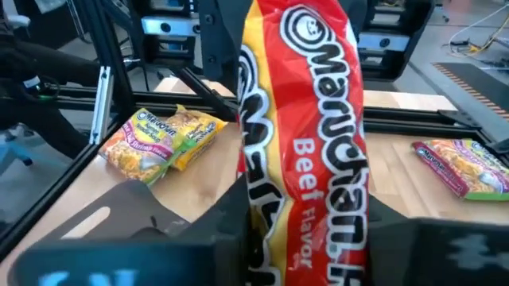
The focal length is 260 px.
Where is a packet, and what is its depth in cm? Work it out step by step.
Pixel: (311, 118)
Edge pixels: (243, 144), (364, 141)
Size in the image = sqrt((364 - 243)^2 + (144 - 141)^2) = 121 px
Real size: about 3.2 cm
Depth = focal length * real size / size in the image = 260 * 3.2 / 121 = 6.9 cm
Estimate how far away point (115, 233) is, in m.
0.31
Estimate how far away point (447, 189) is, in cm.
40.6
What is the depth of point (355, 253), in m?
0.06
